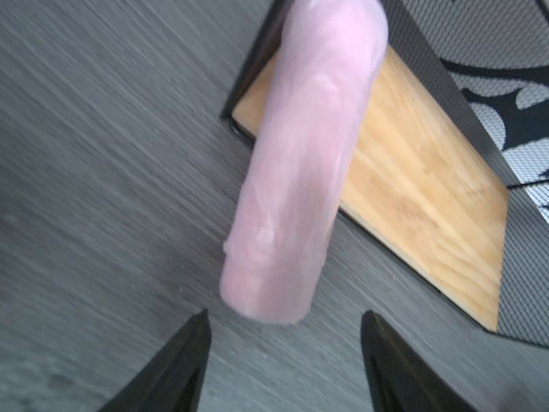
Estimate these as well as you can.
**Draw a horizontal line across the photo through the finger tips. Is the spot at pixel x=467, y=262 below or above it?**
The spot at pixel x=467, y=262 appears above the finger tips in the photo.

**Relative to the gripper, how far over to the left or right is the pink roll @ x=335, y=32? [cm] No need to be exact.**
Just about 2 cm right.

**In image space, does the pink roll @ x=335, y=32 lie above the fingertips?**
Yes.

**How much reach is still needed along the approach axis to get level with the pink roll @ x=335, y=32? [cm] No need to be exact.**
Around 5 cm forward.

